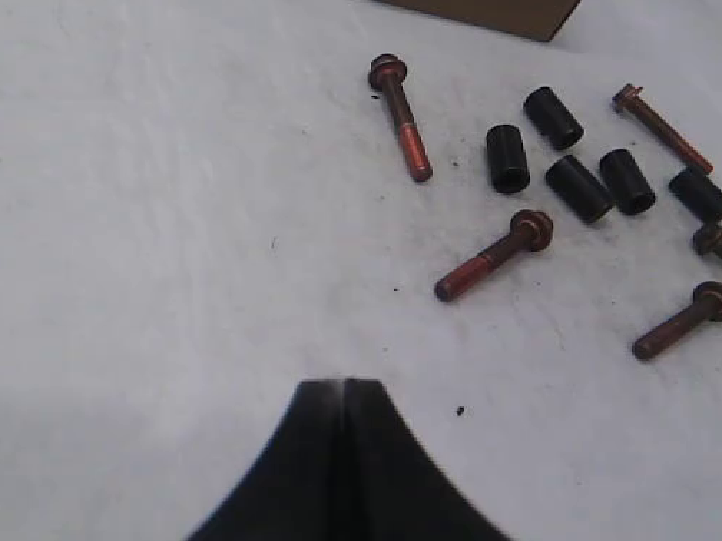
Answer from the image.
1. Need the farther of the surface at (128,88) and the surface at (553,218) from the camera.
the surface at (553,218)
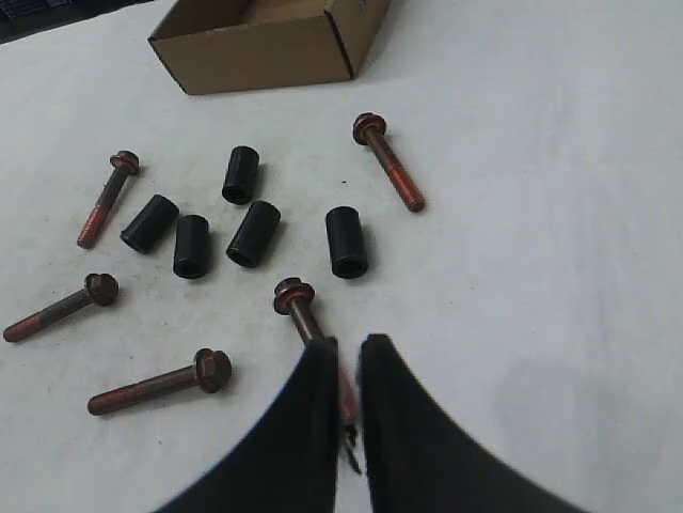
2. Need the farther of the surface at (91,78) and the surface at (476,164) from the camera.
the surface at (91,78)
